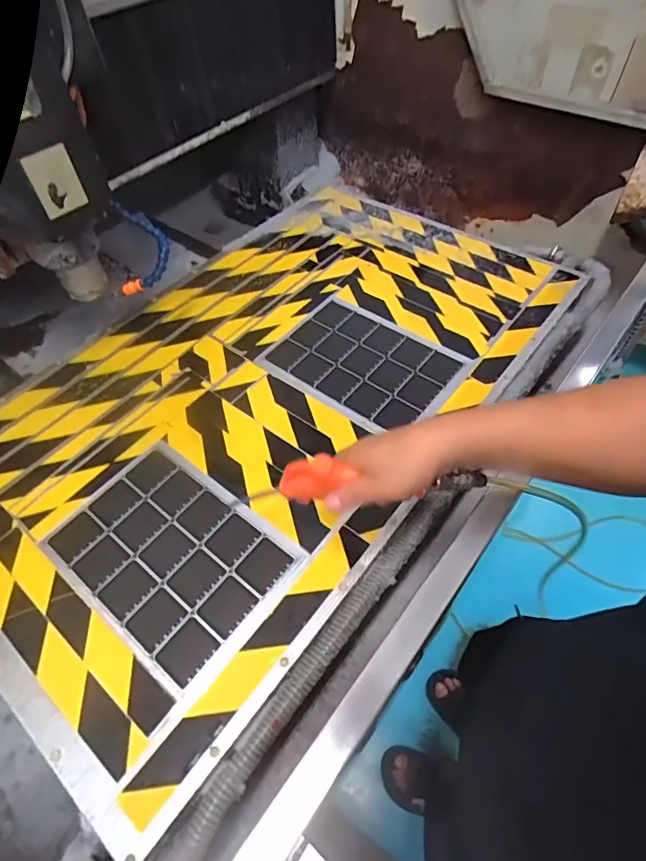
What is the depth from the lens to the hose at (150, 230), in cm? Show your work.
Opposite edges: (114, 198), (127, 296)
Physical size across the line of sight ≈ 15.0 cm
Apparent size = √((127 - 114)² + (296 - 198)²) = 99 px
Focal length ≈ 470 px
Depth = focal length × physical size / apparent size = 470 × 15.0 / 99 = 71.2 cm
